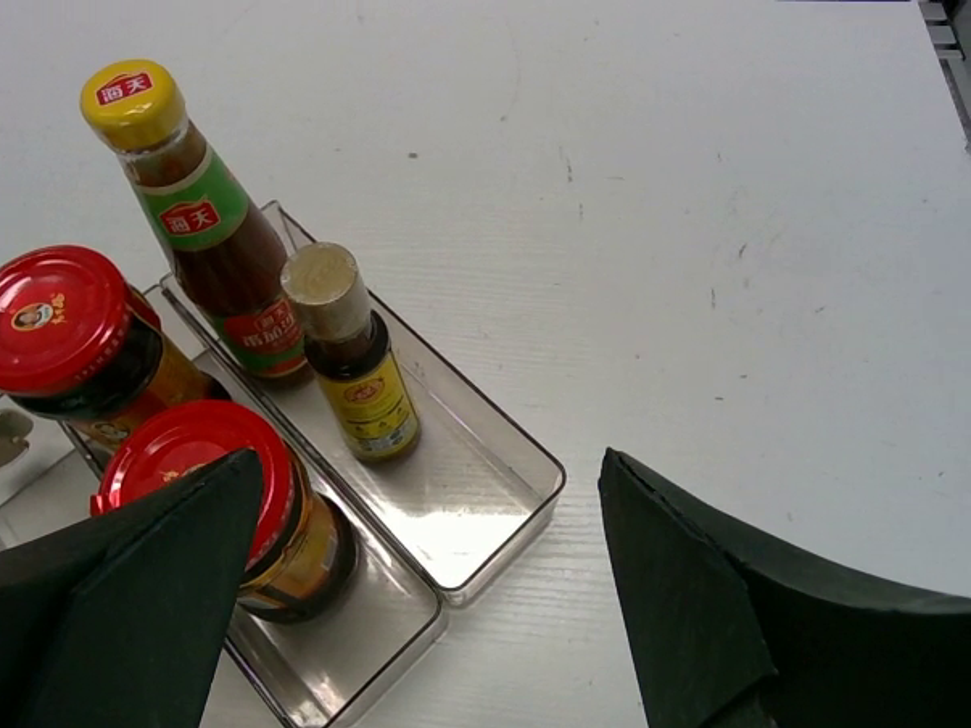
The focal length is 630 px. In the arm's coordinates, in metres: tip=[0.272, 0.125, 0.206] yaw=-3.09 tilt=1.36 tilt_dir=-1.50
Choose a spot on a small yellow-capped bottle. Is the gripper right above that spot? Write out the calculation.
Small yellow-capped bottle: at (347, 351)
Going straight down, the gripper lands at: (462, 580)
Gap right in the image ≈ -0.042 m
Gap up in the image ≈ 0.075 m
Image right, in the arm's axes = (cos(yaw), sin(yaw)) = (cos(-3.09), sin(-3.09)) = (-0.999, -0.052)
Image up, in the arm's axes = (-sin(yaw), cos(yaw)) = (0.052, -0.999)
Move = gap right * image right + gap up * image up = -0.042 * (-0.999, -0.052) + 0.075 * (0.052, -0.999) = (0.046, -0.073) m
New position = tip + move = (0.272, 0.125) + (0.046, -0.073) = (0.318, 0.052) m
Length of the move = sqrt(0.046^2 + (-0.073)^2) = 0.086 m
Lined up (within 0.02 m)? 0.086 >= 0.02, so no
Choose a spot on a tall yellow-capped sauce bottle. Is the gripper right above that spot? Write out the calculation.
Tall yellow-capped sauce bottle: at (198, 218)
Going straight down, the gripper lands at: (462, 580)
Gap right in the image ≈ -0.101 m
Gap up in the image ≈ 0.122 m
Image right, in the arm's axes = (cos(yaw), sin(yaw)) = (cos(-3.09), sin(-3.09)) = (-0.999, -0.052)
Image up, in the arm's axes = (-sin(yaw), cos(yaw)) = (0.052, -0.999)
Move = gap right * image right + gap up * image up = -0.101 * (-0.999, -0.052) + 0.122 * (0.052, -0.999) = (0.107, -0.117) m
New position = tip + move = (0.272, 0.125) + (0.107, -0.117) = (0.379, 0.008) m
Length of the move = sqrt(0.107^2 + (-0.117)^2) = 0.159 m
Lined up (within 0.02 m)? 0.159 >= 0.02, so no
